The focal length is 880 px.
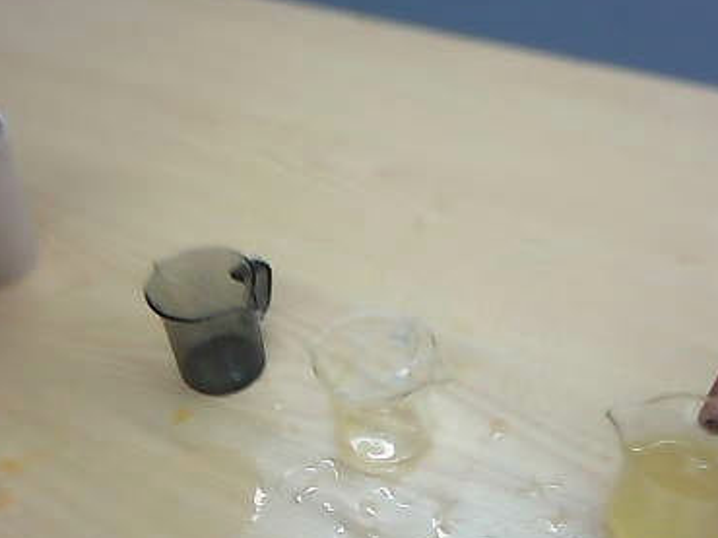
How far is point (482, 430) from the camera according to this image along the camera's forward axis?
446mm

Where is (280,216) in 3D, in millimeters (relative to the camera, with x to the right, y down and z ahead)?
(-52, -34, 586)

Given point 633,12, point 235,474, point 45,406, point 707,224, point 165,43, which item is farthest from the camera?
point 633,12

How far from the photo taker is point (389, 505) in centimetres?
41.6

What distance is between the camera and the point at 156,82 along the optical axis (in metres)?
0.722

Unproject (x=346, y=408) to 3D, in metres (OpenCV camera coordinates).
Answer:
(-0.007, 0.074, 0.462)

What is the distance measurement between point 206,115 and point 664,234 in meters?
0.344

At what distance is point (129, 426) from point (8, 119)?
34.1 centimetres

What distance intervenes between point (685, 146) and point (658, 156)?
2.1 centimetres

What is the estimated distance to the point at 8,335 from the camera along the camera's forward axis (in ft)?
1.711

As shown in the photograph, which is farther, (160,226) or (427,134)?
(427,134)

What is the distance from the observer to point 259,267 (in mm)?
479

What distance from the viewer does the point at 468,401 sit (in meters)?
0.461

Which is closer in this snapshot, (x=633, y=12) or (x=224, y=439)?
(x=224, y=439)

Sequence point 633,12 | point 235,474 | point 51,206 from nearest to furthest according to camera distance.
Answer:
1. point 235,474
2. point 51,206
3. point 633,12

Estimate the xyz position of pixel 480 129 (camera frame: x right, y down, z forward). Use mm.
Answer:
(86, -99, 640)

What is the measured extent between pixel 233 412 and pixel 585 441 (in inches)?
7.16

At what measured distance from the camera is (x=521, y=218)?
0.566m

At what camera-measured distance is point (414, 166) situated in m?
0.615

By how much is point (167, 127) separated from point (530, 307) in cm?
32.0

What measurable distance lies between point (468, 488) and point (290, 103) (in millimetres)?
367

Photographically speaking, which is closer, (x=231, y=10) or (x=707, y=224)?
(x=707, y=224)

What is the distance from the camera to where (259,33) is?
76.7cm
